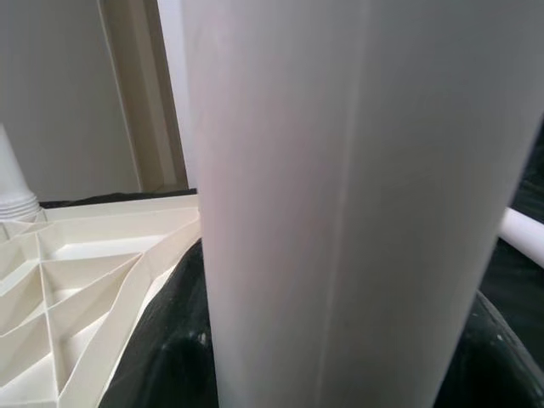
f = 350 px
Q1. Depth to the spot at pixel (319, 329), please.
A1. 5.9 centimetres

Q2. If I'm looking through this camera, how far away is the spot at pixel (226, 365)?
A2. 6.2 centimetres

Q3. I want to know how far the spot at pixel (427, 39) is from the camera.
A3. 4.2 centimetres

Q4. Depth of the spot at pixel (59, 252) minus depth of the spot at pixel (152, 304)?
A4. 37.8 centimetres

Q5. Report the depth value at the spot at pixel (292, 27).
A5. 4.3 centimetres

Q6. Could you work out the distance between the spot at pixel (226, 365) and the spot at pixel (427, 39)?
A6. 6.0 centimetres

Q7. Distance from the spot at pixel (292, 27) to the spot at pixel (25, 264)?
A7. 48.9 centimetres

